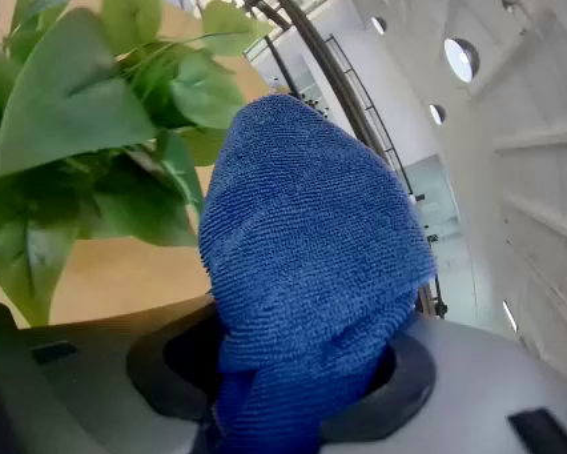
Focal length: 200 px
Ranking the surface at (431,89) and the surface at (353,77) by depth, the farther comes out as the surface at (353,77).
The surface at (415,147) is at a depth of 5.05 m.
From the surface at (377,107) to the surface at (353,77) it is 1.28 m.
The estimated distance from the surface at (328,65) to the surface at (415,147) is 5.97 m.
